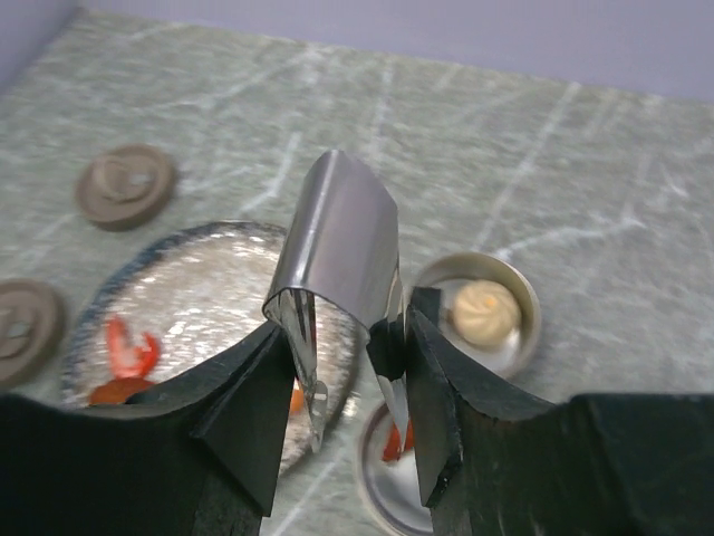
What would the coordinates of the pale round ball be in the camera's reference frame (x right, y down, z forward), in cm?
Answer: (10.3, 3.9, 37.0)
